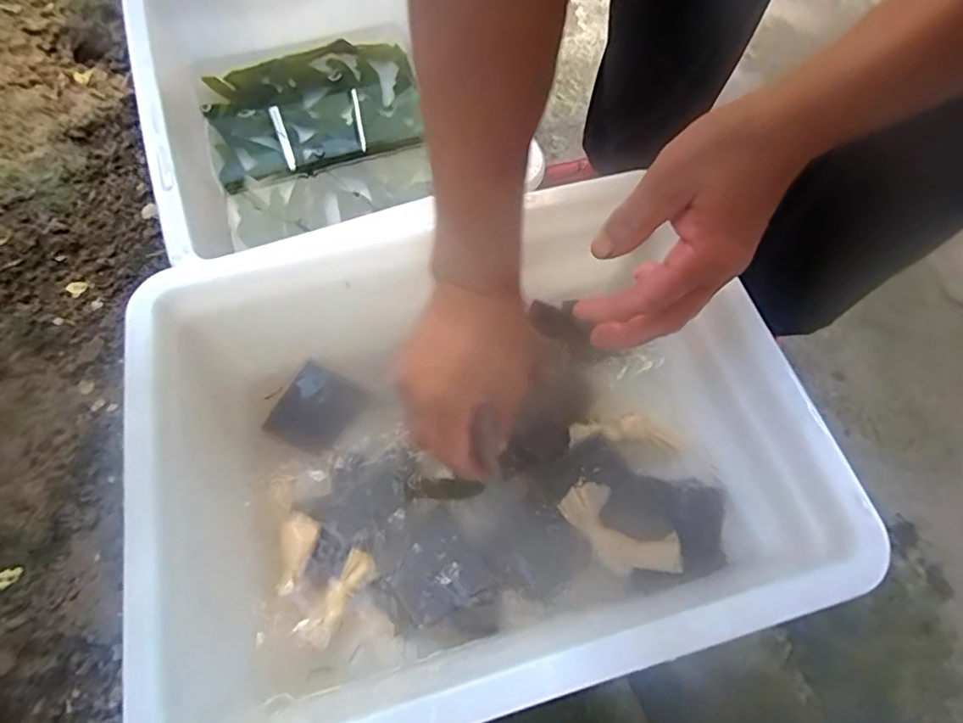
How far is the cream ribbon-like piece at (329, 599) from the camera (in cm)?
35.1
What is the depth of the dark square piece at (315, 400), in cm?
41.5
